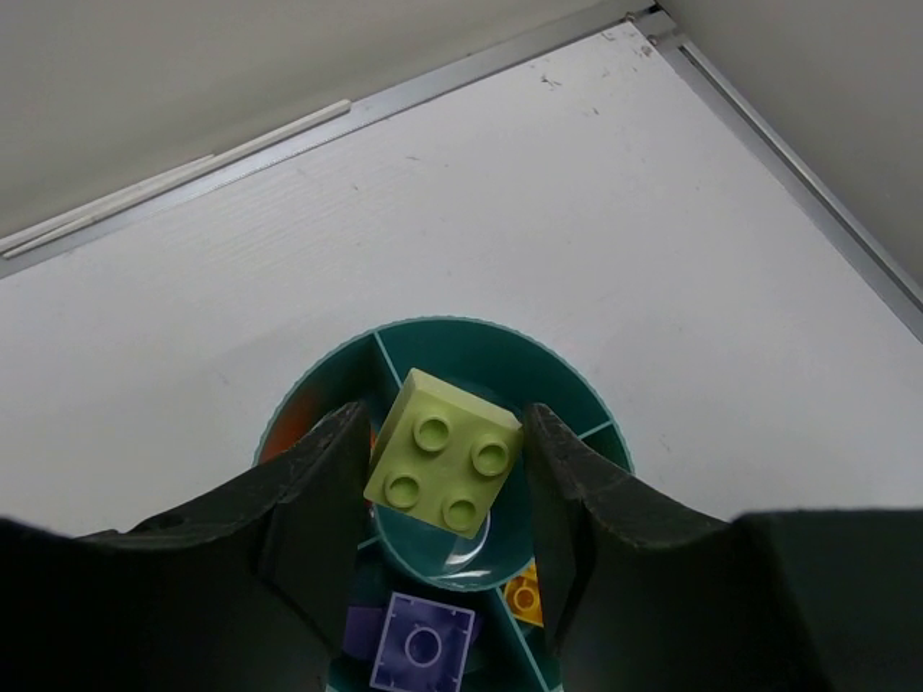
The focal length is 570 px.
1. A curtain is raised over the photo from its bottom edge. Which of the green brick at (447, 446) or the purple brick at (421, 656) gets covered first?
The purple brick.
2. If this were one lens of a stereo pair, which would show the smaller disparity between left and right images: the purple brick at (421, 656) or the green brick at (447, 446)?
The purple brick.
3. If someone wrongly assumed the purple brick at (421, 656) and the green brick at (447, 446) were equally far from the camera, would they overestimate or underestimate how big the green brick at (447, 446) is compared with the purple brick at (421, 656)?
Overestimate.
